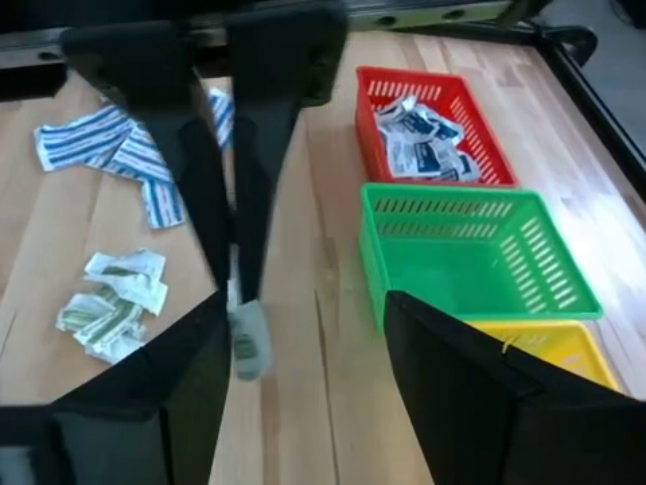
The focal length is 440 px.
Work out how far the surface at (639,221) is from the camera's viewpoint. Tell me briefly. Approximately 466 millimeters.
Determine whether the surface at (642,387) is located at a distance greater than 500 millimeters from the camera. no
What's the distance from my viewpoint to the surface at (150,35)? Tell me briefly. Roughly 98 millimeters.
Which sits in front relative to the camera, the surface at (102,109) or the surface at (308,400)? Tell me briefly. The surface at (308,400), it seems.
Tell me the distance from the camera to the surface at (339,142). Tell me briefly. 444 millimeters.
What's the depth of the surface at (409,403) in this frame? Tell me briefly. Close to 96 millimeters.
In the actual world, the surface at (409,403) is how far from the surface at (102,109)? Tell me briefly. Estimated: 408 millimeters.
